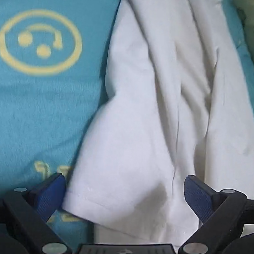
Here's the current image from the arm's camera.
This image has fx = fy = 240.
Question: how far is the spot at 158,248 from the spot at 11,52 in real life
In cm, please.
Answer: Somewhere around 17.5 centimeters.

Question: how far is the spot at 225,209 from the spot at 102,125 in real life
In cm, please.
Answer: Somewhere around 11.7 centimeters.

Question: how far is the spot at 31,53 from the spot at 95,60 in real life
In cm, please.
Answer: Somewhere around 6.1 centimeters.

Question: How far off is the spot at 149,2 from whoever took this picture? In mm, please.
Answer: Somewhere near 263 millimeters.

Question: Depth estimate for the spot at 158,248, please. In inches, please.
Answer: 2.4 inches or so.

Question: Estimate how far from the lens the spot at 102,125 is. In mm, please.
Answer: 181 millimeters, roughly.

